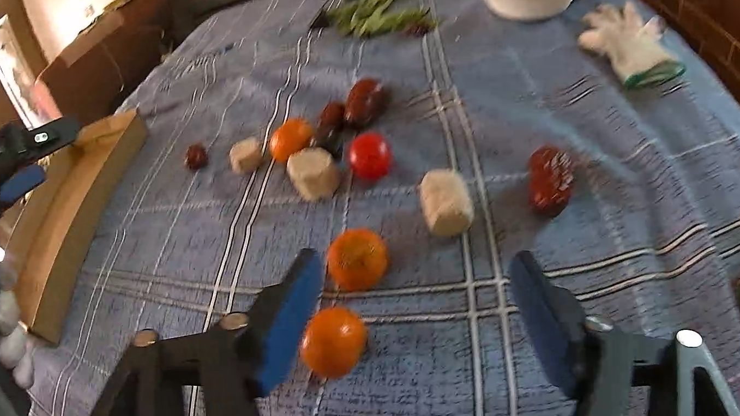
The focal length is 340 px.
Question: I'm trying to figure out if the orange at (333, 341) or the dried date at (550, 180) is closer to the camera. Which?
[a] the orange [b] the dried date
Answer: a

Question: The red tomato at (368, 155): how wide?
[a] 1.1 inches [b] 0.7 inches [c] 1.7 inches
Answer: a

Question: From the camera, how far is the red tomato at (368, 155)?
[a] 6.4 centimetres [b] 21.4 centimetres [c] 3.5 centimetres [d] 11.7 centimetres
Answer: b

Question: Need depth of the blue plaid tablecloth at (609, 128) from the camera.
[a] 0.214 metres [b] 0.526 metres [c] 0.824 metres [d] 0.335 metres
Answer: a

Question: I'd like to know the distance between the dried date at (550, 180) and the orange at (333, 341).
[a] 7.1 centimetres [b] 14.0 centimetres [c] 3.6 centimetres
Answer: b

